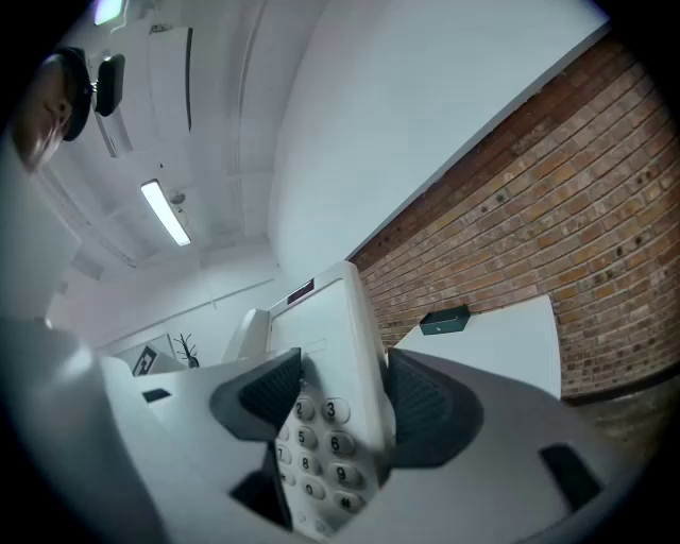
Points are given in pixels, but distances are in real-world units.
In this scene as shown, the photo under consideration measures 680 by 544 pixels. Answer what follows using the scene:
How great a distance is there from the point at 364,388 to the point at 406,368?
24 millimetres

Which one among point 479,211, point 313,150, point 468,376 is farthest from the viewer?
point 313,150

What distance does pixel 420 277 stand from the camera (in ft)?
3.06

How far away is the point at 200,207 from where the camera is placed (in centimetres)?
178.6

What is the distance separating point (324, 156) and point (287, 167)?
784mm

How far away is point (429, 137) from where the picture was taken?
485 millimetres

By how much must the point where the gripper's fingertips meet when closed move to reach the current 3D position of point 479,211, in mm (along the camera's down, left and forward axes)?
(-329, -616, 449)

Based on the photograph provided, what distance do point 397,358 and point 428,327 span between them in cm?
90.1

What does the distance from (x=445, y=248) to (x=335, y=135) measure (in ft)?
3.23

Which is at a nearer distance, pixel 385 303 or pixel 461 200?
pixel 461 200

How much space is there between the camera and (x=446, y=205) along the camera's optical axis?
666 mm

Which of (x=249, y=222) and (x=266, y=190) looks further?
(x=249, y=222)

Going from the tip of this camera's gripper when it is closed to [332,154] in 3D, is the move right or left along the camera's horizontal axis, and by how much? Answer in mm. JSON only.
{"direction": "left", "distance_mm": 60}

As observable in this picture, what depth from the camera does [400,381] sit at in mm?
71

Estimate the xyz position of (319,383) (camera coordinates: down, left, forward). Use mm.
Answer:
(69, 14, 91)

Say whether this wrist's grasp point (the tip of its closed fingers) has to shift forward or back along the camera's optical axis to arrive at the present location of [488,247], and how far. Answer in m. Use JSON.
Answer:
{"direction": "forward", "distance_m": 0.464}

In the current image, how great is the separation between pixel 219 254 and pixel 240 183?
1618 mm

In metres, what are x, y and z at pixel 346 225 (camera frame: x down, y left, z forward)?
(-0.345, -0.037, 1.109)

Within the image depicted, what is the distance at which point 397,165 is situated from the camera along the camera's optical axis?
0.65m

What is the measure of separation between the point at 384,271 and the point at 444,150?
842mm

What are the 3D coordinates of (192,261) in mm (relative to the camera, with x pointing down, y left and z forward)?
(-243, 2866, 2444)

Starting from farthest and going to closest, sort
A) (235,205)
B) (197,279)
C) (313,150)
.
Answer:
(197,279) > (235,205) > (313,150)

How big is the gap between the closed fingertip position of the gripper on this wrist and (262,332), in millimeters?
69

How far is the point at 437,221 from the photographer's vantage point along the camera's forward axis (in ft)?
2.42

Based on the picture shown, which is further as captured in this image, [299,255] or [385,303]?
[299,255]

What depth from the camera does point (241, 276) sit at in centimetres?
283.5

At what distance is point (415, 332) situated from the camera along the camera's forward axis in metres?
0.95
